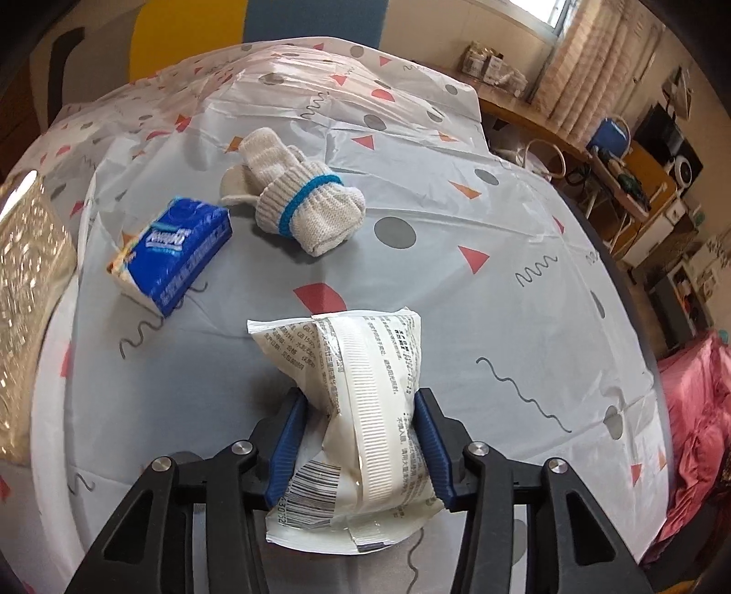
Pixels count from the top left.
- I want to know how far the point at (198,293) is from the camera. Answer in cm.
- 14.7 centimeters.
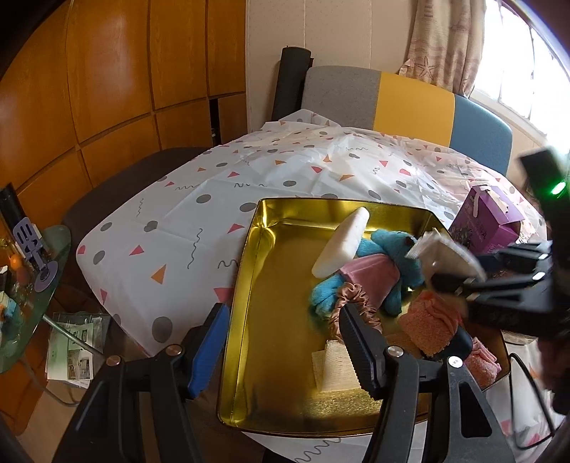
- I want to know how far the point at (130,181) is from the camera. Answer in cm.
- 52.2 centimeters.
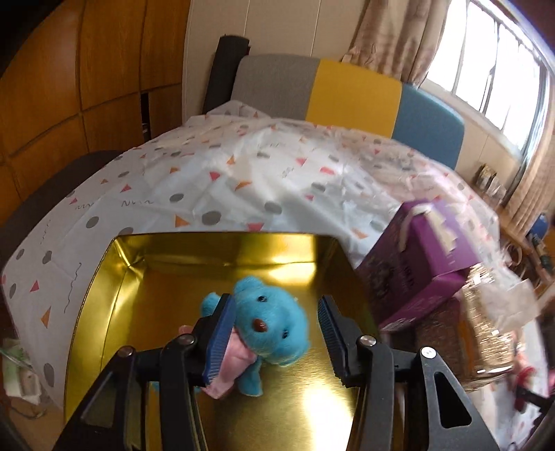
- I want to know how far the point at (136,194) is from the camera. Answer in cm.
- 34.2 centimeters.
